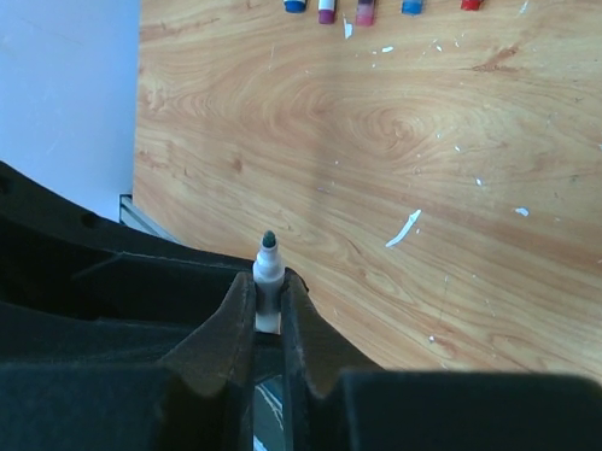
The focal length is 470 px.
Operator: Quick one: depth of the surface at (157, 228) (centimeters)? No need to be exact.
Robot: approximately 63 cm
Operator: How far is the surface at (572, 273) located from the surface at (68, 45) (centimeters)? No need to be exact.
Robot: approximately 72 cm
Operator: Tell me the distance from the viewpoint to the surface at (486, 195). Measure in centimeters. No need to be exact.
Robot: approximately 23 cm
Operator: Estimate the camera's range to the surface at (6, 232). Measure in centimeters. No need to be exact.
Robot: approximately 15 cm
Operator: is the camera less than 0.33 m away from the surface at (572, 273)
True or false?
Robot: true
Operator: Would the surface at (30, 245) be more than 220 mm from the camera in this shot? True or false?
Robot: false
